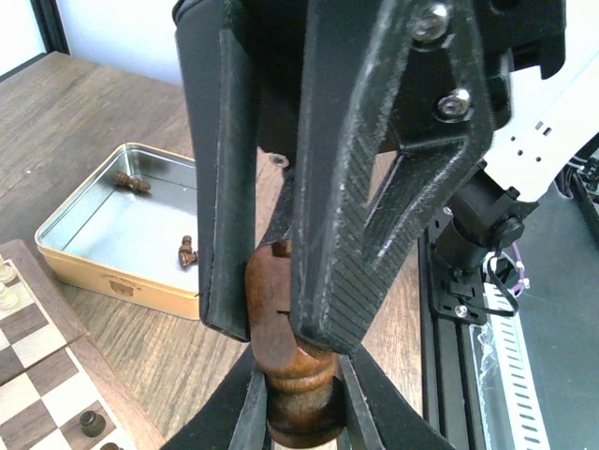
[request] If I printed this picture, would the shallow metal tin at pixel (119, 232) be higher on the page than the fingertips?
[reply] Yes.
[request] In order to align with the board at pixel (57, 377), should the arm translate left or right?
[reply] Should be left.
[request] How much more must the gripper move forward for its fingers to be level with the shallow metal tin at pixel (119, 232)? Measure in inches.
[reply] Around 12.8 inches to go.
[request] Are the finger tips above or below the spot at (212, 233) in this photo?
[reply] The finger tips appear below the spot at (212, 233) in the photo.
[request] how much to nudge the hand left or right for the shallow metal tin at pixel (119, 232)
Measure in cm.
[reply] Should be 22.3 centimeters left.
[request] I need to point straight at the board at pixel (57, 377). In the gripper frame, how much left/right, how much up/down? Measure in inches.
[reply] It's 8.1 inches left and 6.7 inches down in the gripper's frame.
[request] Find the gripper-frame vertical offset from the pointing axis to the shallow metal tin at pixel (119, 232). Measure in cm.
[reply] It's 11.7 centimeters down.
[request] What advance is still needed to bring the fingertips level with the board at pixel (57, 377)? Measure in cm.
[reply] It's 15.1 centimeters.
